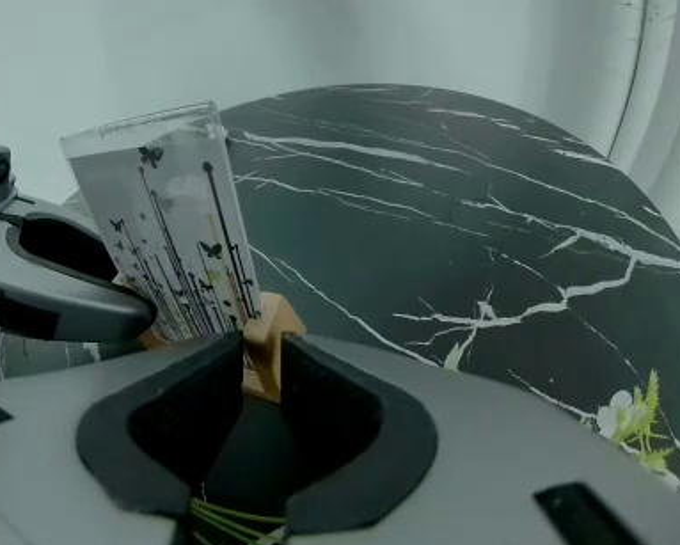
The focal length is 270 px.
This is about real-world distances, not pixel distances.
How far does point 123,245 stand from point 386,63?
1.885 ft

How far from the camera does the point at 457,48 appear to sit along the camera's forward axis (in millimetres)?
450

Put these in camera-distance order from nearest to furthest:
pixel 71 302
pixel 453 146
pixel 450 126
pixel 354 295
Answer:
pixel 71 302 < pixel 354 295 < pixel 453 146 < pixel 450 126

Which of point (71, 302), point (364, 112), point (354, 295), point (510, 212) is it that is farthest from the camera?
point (364, 112)

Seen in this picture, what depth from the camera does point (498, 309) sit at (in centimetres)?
16.7

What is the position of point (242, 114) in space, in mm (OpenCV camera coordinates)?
(-170, -289, 410)

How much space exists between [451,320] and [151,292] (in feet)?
0.55

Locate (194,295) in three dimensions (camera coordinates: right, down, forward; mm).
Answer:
(-65, 13, 111)

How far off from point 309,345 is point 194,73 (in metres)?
0.55

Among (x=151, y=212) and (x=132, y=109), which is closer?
(x=151, y=212)

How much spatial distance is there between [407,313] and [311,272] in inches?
2.74

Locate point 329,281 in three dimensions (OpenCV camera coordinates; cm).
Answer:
(-0.7, 0.6, 18.9)

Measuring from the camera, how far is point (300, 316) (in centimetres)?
17.4

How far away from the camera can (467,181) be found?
0.24 meters

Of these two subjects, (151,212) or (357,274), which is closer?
(151,212)

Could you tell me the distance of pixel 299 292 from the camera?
185mm

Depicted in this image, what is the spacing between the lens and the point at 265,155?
1.002ft

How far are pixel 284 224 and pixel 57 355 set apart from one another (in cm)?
22.6

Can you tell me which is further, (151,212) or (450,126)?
(450,126)

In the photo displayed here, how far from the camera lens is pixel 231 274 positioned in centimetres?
10.4

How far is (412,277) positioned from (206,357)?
0.14m

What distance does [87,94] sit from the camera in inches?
12.06

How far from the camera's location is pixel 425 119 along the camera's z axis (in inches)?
12.68
